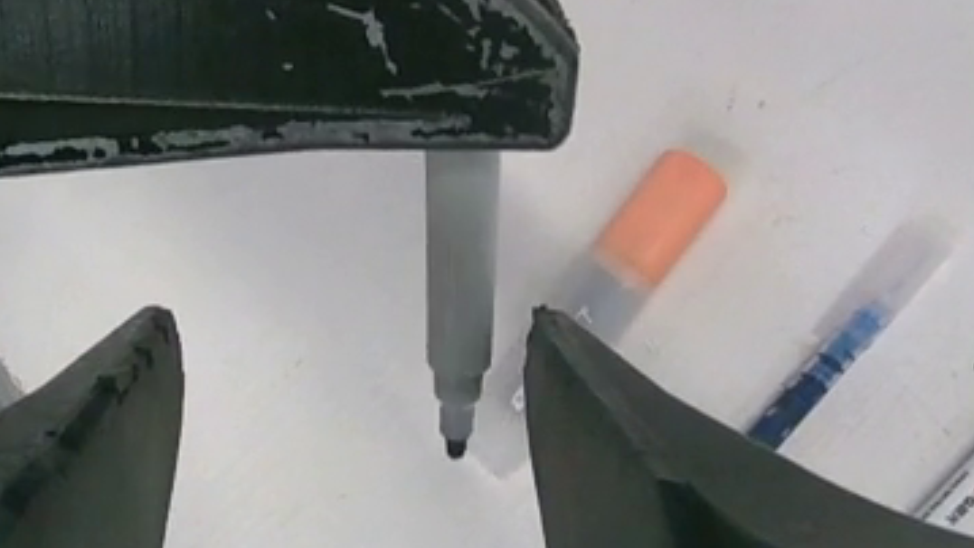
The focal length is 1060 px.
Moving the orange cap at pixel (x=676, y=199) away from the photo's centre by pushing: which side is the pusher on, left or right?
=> Left.
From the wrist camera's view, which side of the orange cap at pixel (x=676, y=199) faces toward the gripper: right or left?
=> Left.
